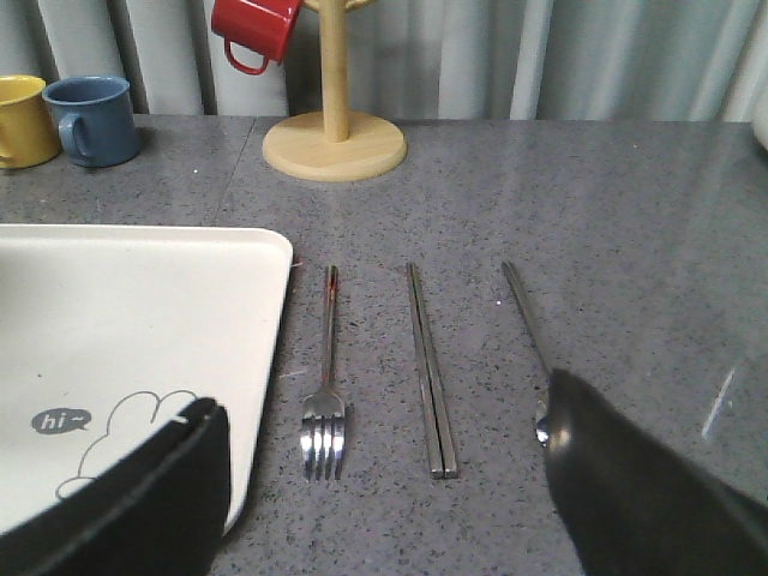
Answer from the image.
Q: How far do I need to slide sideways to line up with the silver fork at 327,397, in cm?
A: About 3.5 cm to the left.
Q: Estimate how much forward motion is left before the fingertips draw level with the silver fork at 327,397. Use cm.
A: About 19.4 cm.
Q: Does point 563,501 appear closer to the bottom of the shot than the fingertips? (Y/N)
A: Y.
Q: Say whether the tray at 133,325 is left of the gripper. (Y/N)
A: Y
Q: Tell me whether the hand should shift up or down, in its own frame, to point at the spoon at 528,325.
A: Move the gripper down.
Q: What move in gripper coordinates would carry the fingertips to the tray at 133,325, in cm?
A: Shift 16.8 cm to the left, 9.9 cm down and 25.8 cm forward.
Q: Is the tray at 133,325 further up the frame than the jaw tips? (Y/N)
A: Y.
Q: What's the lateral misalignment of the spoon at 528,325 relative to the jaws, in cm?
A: That's 9.6 cm to the right.
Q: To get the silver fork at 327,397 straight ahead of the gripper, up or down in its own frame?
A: Move down.
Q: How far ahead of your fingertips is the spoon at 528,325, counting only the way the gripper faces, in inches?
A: I'd say 10.5 in.
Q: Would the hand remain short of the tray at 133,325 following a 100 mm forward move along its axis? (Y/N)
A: Y
